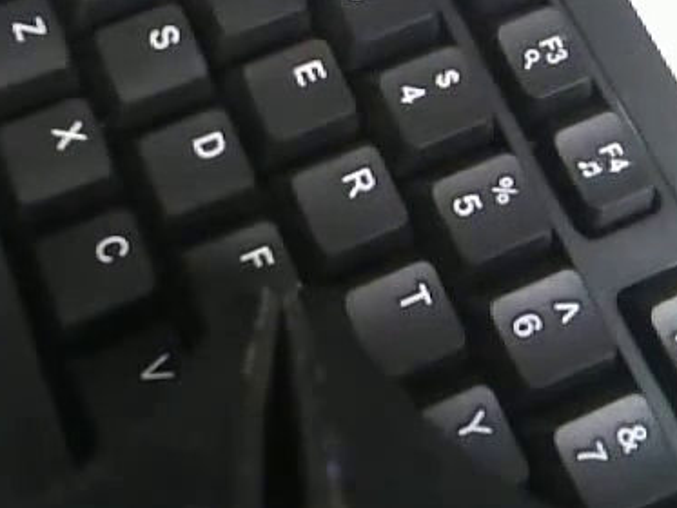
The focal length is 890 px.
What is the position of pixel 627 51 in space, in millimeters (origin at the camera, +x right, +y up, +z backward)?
(46, 32, -144)

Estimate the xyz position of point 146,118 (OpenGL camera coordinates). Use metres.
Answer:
(-0.029, 0.021, -0.134)

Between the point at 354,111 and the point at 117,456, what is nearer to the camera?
the point at 117,456

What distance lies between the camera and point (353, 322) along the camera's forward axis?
130 millimetres

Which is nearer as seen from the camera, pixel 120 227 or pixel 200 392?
pixel 200 392

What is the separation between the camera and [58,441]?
12.4 centimetres

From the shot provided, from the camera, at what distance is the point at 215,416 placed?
0.08 metres

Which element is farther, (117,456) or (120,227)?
(120,227)

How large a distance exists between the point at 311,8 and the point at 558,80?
40 millimetres

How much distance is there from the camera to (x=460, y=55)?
13.9 cm

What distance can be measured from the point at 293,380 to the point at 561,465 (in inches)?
2.01

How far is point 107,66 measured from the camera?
0.13 meters

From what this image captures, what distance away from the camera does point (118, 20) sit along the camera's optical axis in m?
0.14

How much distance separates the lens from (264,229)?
0.13 m

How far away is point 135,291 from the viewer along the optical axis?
5.05 inches

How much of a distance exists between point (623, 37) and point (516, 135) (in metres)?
0.02

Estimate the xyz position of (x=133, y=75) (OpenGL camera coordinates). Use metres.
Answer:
(-0.031, 0.027, -0.134)

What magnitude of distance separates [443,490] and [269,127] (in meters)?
0.07

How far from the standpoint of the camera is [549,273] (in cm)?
13.6

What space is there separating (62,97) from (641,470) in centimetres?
9.9
